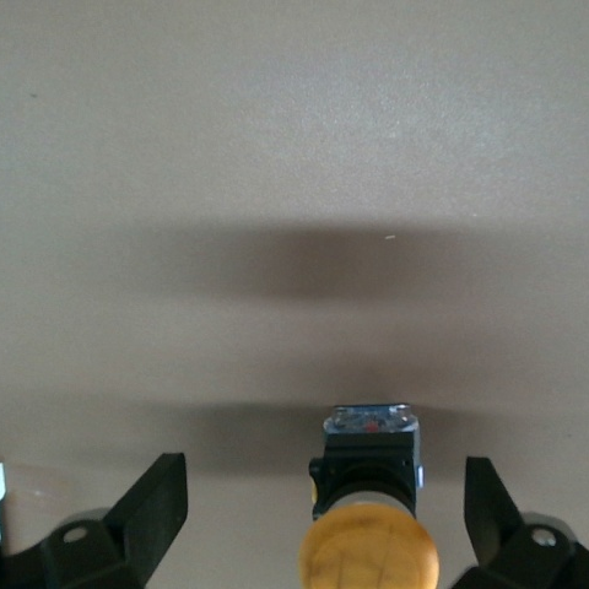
- Work out how far the gripper fingertips are from the yellow button.
- 4.4cm
